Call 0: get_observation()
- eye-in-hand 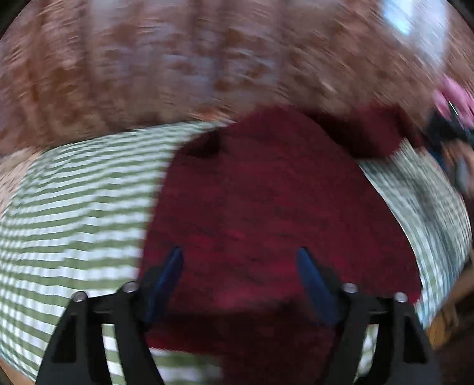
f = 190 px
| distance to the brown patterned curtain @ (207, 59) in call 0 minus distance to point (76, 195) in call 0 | 12.4cm |
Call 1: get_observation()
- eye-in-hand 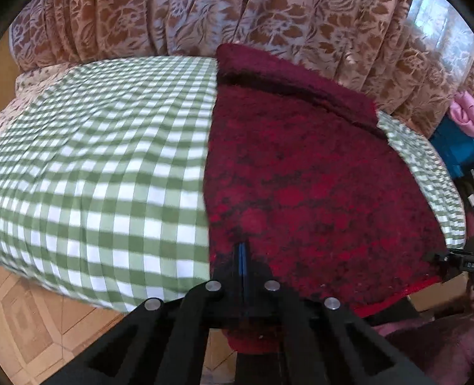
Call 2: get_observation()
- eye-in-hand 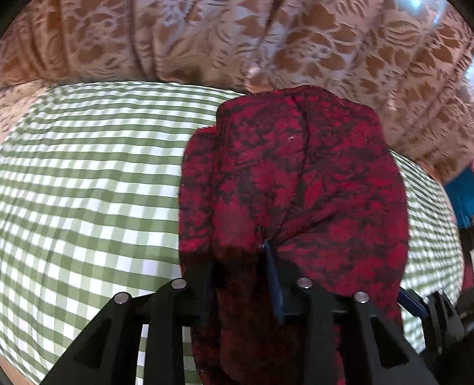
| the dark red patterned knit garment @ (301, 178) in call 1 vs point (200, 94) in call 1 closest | the dark red patterned knit garment @ (301, 178) in call 1 |
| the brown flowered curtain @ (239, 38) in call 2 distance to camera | 27.1cm |
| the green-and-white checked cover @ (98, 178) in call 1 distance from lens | 15.1cm |
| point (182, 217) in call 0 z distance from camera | 20.7cm |
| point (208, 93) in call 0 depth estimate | 46.8cm |
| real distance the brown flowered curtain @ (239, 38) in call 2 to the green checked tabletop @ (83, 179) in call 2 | 34.4cm |
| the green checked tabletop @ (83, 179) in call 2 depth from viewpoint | 19.1cm |
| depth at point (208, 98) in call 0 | 48.1cm |
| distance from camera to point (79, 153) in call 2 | 20.8cm |
